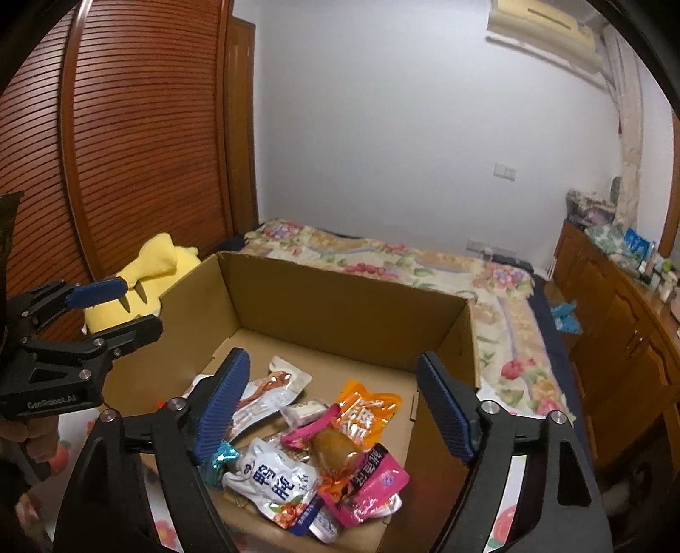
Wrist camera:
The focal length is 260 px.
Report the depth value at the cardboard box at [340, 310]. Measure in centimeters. 29.2 cm.
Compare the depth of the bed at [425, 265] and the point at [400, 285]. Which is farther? The bed at [425, 265].
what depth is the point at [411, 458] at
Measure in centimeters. 20.0 cm.
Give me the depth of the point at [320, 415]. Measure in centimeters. 24.2 cm.
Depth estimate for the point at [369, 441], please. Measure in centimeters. 22.0 cm.
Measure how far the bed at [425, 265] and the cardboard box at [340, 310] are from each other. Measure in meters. 0.906 m.
